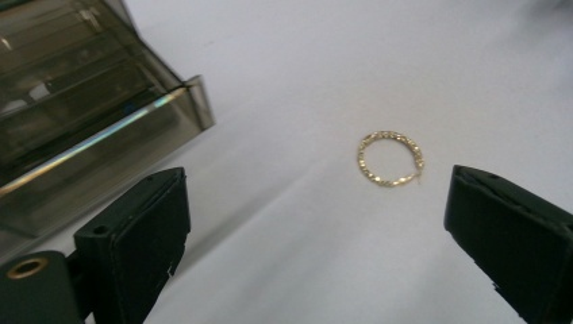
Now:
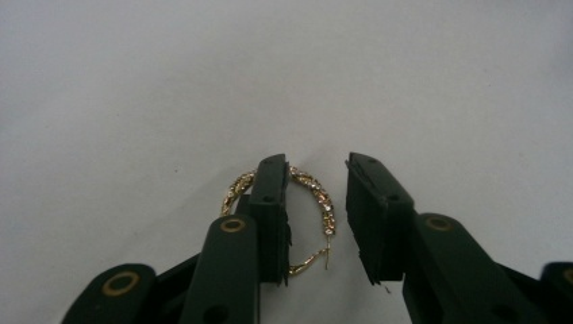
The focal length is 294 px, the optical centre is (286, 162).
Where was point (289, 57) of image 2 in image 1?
[386, 79]
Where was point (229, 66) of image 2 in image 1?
[351, 82]
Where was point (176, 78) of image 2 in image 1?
[321, 87]
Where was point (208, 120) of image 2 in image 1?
[343, 109]
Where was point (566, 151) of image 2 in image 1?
[565, 137]
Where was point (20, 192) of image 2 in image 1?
[248, 138]
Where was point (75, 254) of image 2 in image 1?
[281, 168]
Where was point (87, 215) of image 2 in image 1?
[284, 150]
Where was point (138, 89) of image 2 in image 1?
[301, 92]
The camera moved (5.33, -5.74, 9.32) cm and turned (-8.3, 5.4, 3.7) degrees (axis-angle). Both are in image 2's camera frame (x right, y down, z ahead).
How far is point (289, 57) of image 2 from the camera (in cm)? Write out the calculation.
Same point in image 1: (386, 79)
Lens distortion: small
Without the rotation = (386, 79) rotated by (8.3, -5.4, -3.7) degrees = (353, 28)
Shift in x = 353 - 289 = 64 px
Pixels from centre = 353 - 286 = 67 px
Depth = (focal length * move right - pixels from centre * move ahead) / shift = (294 * 5.33 - 67 * 9.32) / 64 = (1567.02 - 624.44) / 64 = 942.58 / 64 = 14.7 cm
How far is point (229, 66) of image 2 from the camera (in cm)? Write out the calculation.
Same point in image 1: (351, 82)
Lens distortion: small
Without the rotation = (351, 82) rotated by (8.3, -5.4, -3.7) degrees = (318, 32)
Shift in x = 318 - 229 = 89 px
Pixels from centre = 318 - 286 = 32 px
Depth = (focal length * move right - pixels from centre * move ahead) / shift = (294 * 5.33 - 32 * 9.32) / 89 = (1567.02 - 298.24) / 89 = 1268.78 / 89 = 14.3 cm
